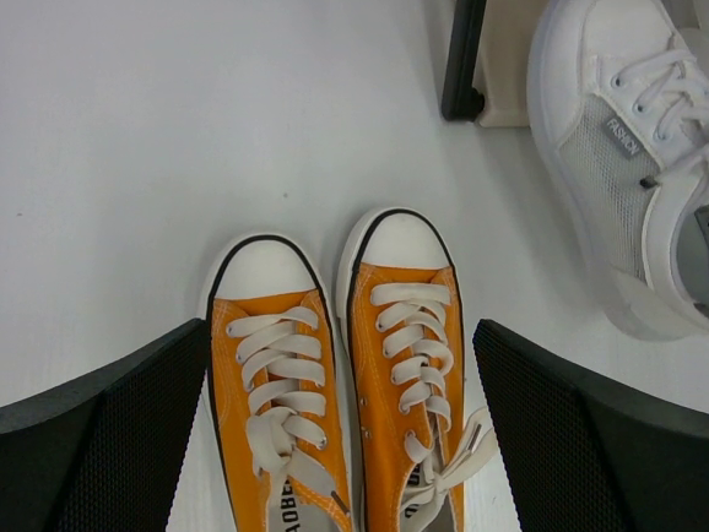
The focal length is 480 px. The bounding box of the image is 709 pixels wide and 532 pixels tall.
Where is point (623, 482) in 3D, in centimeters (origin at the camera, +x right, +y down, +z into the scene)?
(4.0, 3.2, 7.0)

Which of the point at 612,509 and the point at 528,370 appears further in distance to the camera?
the point at 528,370

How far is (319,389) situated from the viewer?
0.904 ft

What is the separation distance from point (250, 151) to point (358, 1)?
0.529ft

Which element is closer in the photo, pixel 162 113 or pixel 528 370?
pixel 528 370

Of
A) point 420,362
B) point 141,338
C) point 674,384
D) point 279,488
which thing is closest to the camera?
point 279,488

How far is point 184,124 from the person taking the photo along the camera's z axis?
348 millimetres

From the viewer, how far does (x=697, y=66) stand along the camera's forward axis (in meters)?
0.284

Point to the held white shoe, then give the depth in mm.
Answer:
(621, 164), 282 mm

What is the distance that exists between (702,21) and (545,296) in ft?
0.761

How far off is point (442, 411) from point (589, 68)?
0.220m

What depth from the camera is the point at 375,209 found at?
0.355 metres

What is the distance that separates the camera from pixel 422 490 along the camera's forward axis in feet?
0.888

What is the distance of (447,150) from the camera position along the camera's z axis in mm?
387

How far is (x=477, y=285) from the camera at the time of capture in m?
0.369

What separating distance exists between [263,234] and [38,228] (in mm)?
151

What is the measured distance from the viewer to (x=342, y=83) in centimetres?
37.9

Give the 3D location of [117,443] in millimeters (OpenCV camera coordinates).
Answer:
(-46, 34, 91)
